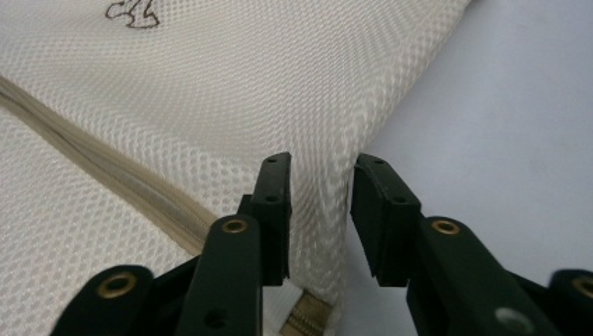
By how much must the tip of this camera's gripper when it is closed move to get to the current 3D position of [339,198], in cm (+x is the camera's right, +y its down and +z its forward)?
(0.4, 0.3, -1.9)

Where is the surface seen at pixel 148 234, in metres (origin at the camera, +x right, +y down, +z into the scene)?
(-0.053, 0.024, 0.110)

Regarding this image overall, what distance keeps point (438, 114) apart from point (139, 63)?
0.555 feet

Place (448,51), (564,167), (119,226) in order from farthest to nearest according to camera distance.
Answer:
(448,51) → (564,167) → (119,226)

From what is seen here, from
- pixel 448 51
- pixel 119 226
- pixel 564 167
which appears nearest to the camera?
pixel 119 226

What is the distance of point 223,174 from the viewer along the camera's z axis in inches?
4.42

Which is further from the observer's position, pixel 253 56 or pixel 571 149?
pixel 253 56

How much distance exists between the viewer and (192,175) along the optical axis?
116 millimetres

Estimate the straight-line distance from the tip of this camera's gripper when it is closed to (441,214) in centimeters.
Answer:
5.5

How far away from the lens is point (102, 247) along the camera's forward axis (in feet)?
0.35

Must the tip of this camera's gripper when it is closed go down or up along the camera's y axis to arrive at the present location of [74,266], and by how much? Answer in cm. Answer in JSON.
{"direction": "down", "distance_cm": 2.7}

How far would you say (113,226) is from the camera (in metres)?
0.11

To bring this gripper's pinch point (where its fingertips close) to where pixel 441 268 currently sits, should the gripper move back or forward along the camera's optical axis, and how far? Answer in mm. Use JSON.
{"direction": "back", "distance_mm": 57}

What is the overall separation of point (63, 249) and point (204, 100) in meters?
0.09

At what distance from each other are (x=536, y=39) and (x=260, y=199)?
19.7 cm

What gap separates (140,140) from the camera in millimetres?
131

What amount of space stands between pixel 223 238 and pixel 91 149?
11.1 centimetres

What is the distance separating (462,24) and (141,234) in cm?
20.7

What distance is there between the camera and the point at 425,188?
132 millimetres

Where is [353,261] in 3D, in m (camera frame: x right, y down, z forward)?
(0.022, 0.035, 0.115)

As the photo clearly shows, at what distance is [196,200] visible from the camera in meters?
0.11

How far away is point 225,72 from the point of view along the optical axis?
17.3cm

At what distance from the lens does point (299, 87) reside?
0.16 meters

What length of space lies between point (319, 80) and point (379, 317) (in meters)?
0.11

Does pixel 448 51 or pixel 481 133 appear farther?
pixel 448 51

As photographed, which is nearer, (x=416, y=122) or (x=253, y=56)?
(x=416, y=122)

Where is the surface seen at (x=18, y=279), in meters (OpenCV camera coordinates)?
(-0.093, 0.038, 0.102)
